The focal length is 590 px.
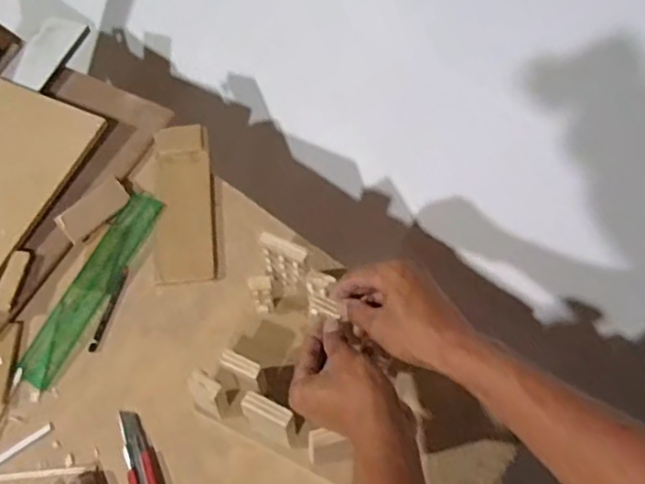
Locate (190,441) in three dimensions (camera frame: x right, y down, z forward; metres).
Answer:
(-0.142, 0.211, 0.638)

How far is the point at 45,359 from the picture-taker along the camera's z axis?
2.166 ft

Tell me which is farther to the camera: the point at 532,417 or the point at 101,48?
the point at 101,48

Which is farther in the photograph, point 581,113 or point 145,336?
point 581,113

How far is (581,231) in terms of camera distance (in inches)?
38.43

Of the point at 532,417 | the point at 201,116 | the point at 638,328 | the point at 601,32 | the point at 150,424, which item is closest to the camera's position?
the point at 532,417

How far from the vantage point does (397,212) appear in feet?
3.627

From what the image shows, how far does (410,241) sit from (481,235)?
0.411 feet

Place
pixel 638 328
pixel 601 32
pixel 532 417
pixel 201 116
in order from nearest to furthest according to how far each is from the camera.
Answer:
1. pixel 532 417
2. pixel 601 32
3. pixel 638 328
4. pixel 201 116

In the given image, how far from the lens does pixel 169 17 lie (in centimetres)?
118.0

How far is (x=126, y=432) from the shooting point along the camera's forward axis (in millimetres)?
635

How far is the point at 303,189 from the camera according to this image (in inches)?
45.63

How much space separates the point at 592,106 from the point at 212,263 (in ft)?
1.951

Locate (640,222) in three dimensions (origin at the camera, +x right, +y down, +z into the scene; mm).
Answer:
(464, -32, 924)

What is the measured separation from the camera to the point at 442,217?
42.04 inches

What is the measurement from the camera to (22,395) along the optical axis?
64.4 centimetres

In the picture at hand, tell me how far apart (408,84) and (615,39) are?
1.054 feet

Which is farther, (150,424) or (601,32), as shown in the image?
(601,32)

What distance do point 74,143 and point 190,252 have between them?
22.8 centimetres

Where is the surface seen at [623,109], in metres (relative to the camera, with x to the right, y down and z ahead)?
(0.420, -0.189, 0.867)

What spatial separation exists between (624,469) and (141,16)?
1.195 m

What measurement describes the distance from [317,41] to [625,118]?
51.6cm

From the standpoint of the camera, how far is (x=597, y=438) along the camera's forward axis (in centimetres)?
41.0
